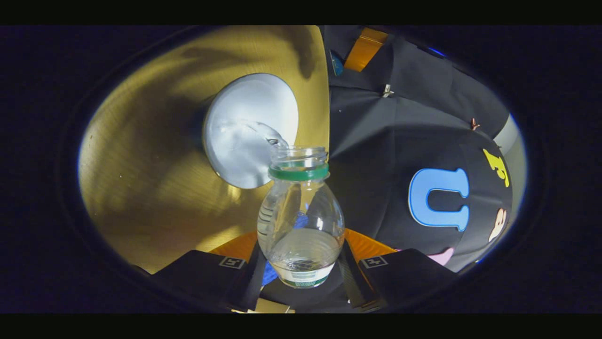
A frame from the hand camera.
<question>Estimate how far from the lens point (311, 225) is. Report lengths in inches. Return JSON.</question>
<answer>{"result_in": 3.5}</answer>
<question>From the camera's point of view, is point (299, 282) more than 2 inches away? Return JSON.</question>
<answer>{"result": true}</answer>
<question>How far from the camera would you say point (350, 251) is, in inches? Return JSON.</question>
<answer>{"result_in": 3.7}</answer>
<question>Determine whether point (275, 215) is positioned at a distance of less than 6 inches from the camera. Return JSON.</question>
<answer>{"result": true}</answer>
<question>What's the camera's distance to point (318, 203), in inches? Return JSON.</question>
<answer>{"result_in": 3.6}</answer>
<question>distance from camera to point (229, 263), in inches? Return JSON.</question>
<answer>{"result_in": 2.8}</answer>
